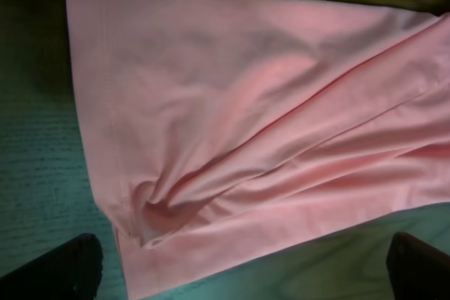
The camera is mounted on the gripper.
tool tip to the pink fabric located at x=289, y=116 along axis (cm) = 12.5
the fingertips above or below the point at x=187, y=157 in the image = below
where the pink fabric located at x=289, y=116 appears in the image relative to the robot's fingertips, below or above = above
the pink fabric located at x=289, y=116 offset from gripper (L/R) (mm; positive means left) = -35
